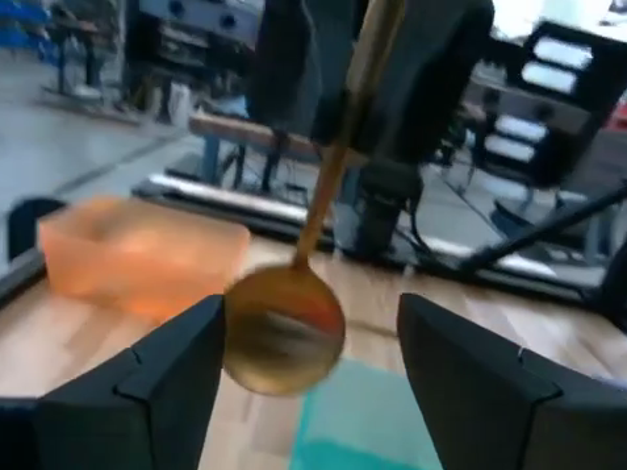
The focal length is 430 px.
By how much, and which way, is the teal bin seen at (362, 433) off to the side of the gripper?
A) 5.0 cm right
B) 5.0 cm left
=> A) 5.0 cm right
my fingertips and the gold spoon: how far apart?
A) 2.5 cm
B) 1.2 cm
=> B) 1.2 cm
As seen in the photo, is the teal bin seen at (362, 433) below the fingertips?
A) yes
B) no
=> A) yes
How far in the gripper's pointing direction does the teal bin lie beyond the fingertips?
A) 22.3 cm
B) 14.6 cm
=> B) 14.6 cm
